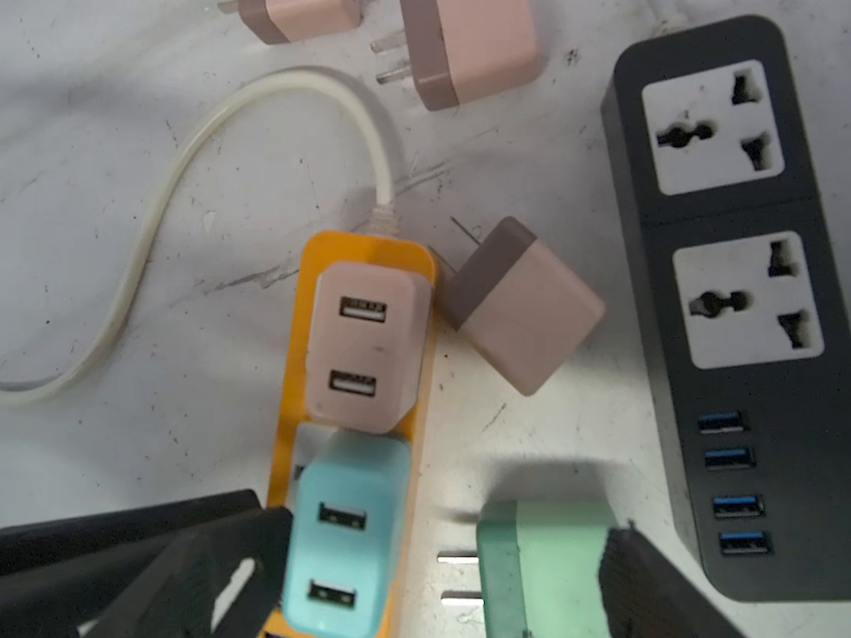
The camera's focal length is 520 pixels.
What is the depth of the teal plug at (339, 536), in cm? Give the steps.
Real size ≈ 2.8 cm
Edges: (291, 529), (399, 545)
Size in pixels = sqrt((399 - 291)^2 + (545 - 529)^2) = 109 px
Distance = focal length * real size / size in pixels = 520 * 2.8 / 109 = 13.4 cm
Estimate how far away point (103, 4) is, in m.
0.268
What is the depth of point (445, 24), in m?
0.188
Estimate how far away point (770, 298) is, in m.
0.150
